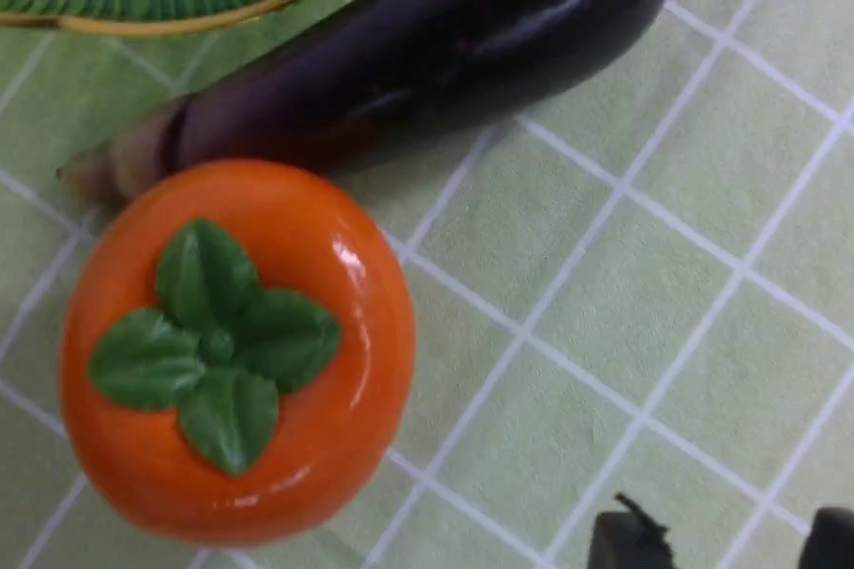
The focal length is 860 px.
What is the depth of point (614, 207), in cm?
24.3
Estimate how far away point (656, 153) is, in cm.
24.4
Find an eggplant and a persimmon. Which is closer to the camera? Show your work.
Eggplant: at (383, 103), depth ≈ 20.6 cm
Persimmon: at (310, 240), depth ≈ 17.8 cm
Comparison: 17.8 < 20.6
Answer: persimmon
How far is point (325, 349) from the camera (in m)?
0.17
